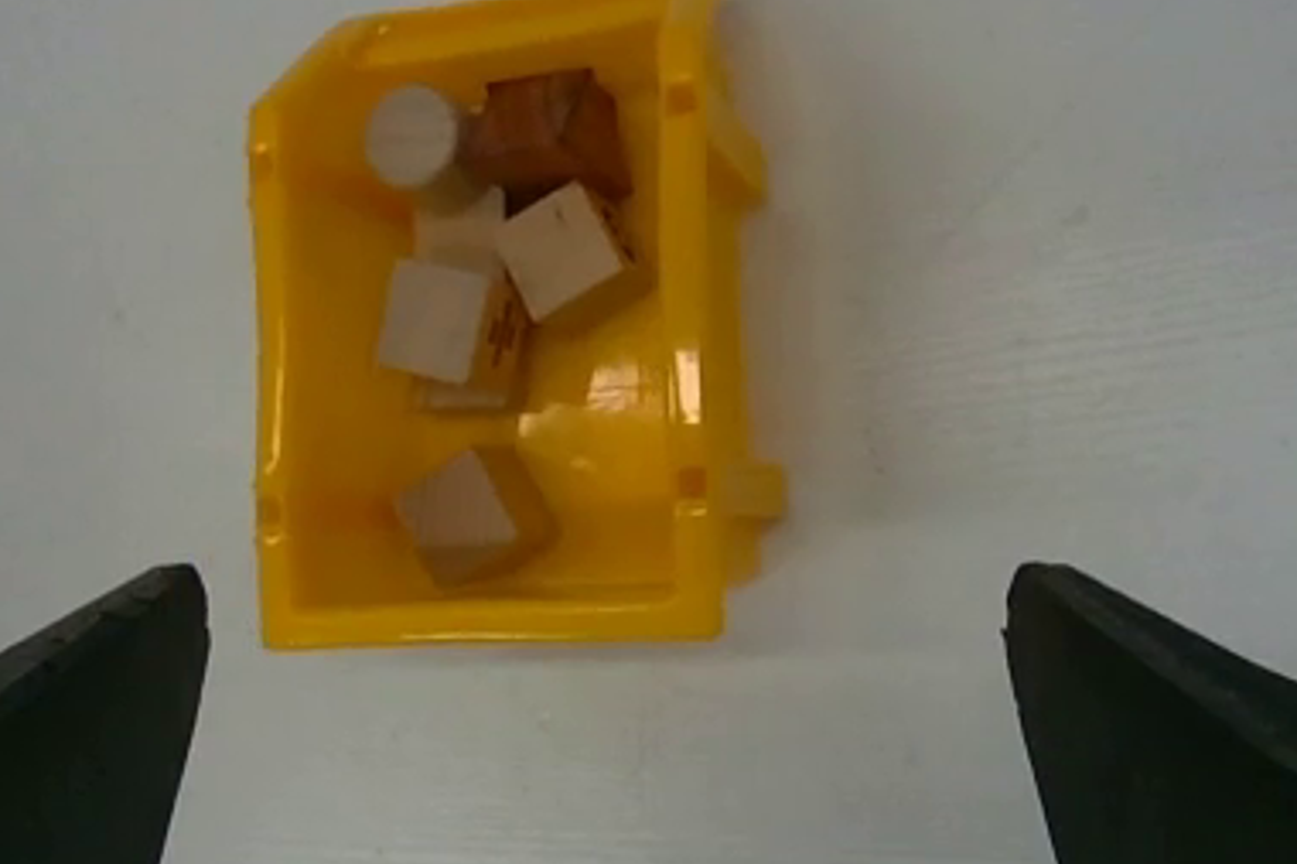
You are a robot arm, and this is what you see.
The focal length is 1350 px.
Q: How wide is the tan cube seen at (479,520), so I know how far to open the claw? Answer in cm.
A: 3.7 centimeters.
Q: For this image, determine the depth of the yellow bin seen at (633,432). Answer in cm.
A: 37.6 centimeters.
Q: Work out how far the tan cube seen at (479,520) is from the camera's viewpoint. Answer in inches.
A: 14.1 inches.
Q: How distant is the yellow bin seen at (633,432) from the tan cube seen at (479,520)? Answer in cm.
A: 5.0 centimeters.
